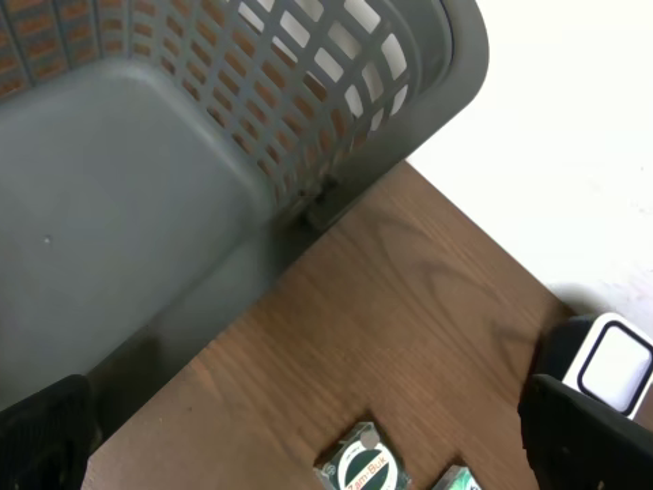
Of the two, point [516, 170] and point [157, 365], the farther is point [516, 170].
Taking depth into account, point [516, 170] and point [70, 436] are 0.490 m apart.
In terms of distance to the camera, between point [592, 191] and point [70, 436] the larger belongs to point [592, 191].
